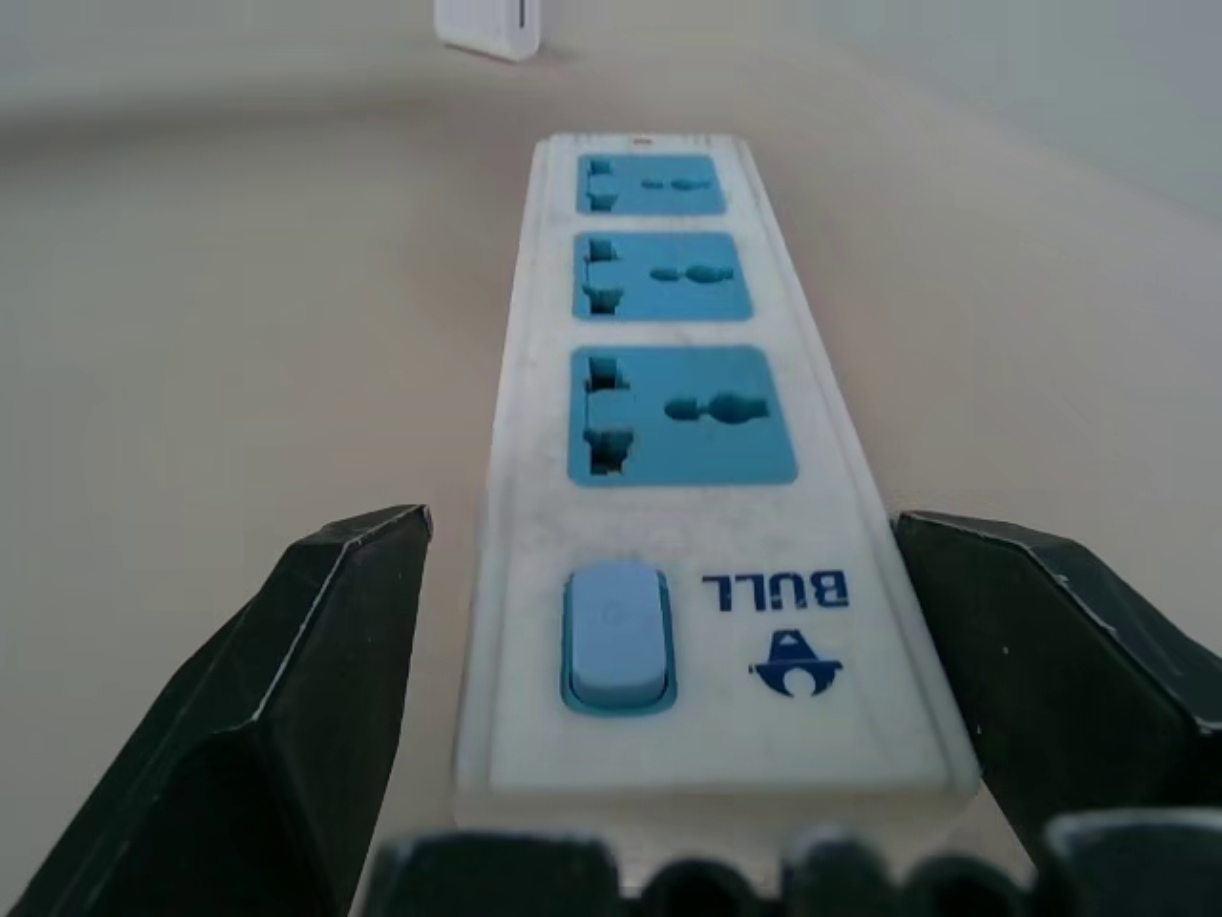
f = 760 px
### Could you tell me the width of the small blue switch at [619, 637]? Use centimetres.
Probably around 1.2 centimetres.

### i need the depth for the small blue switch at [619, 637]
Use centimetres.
I'd say 8.3 centimetres.

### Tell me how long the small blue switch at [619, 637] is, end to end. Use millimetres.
Looks like 18 millimetres.

